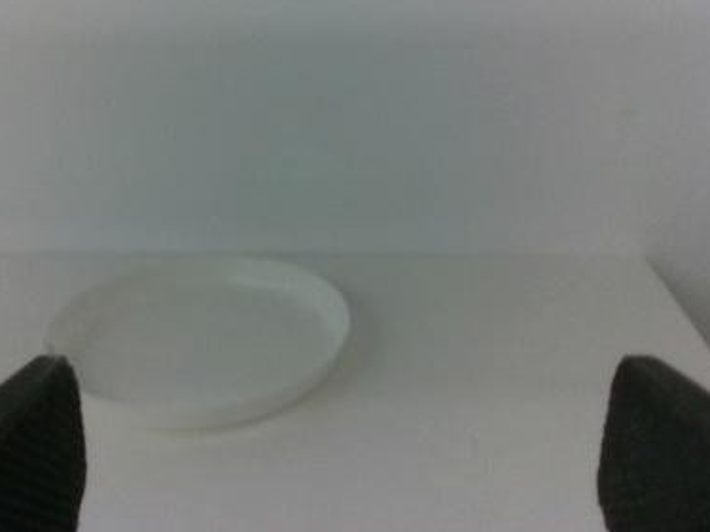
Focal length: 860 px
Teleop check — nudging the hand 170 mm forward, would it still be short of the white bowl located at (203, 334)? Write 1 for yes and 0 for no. 1
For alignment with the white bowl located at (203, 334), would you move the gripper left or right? Left
